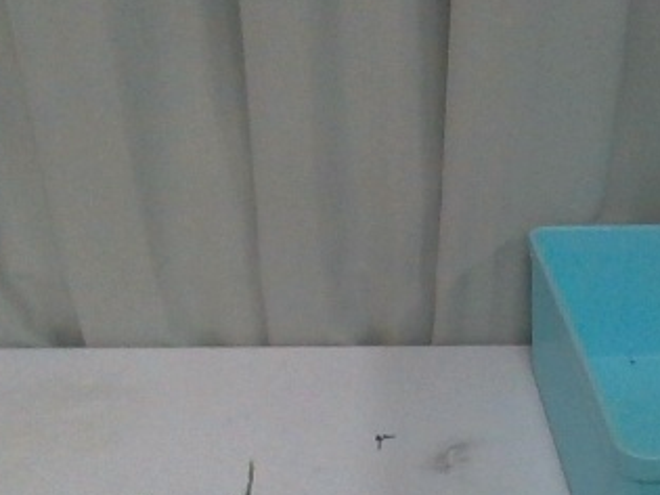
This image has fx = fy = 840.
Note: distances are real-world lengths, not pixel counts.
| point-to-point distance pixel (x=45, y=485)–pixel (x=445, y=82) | 339 mm. |
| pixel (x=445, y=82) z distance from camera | 516 mm. |
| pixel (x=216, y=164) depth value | 551 mm. |
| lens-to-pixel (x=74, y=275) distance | 594 mm. |
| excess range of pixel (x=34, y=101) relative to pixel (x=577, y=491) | 87 mm. |
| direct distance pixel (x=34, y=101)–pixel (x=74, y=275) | 126 mm. |
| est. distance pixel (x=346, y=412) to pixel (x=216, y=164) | 180 mm. |
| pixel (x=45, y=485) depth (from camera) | 498 mm. |
